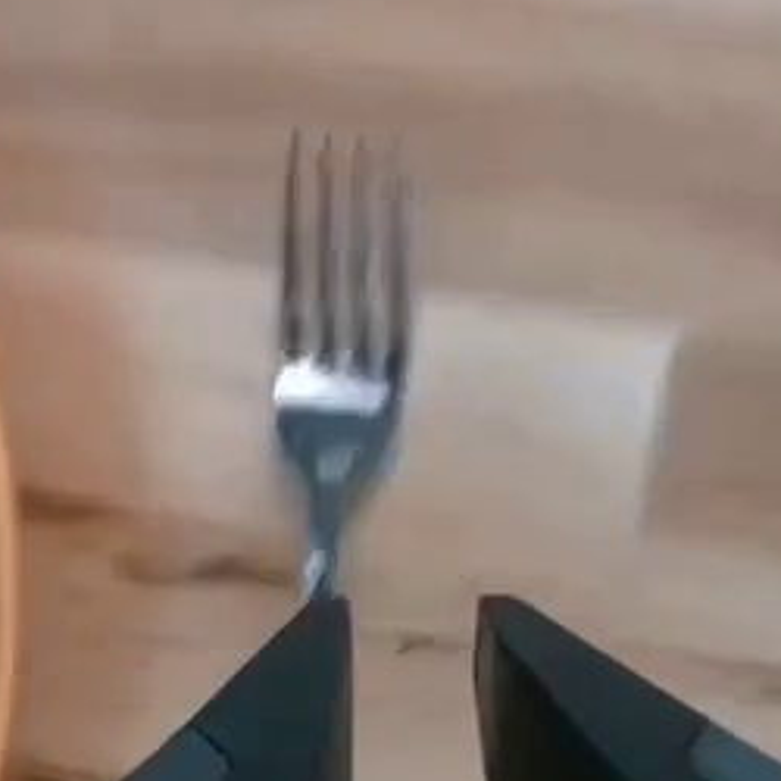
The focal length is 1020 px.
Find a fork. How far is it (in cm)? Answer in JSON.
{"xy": [335, 323], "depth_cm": 17.2}
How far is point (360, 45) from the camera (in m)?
0.169
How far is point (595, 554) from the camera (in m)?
0.166
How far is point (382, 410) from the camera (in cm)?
17.1
